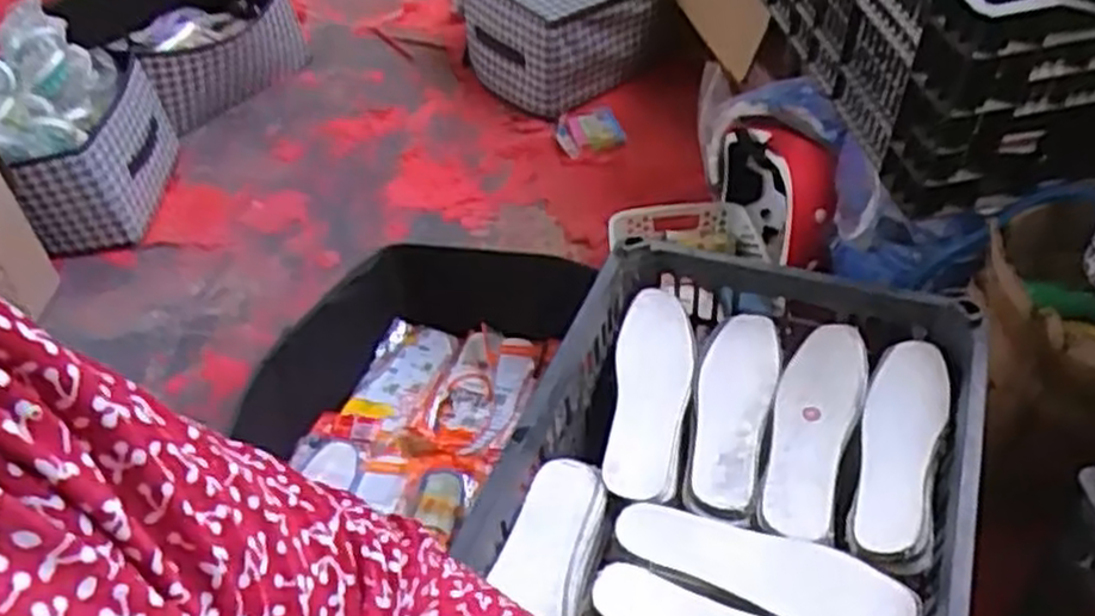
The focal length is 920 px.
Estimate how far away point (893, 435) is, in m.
0.759
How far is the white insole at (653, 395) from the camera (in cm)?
82.6
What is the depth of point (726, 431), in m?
0.807
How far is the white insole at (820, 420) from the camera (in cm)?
79.5
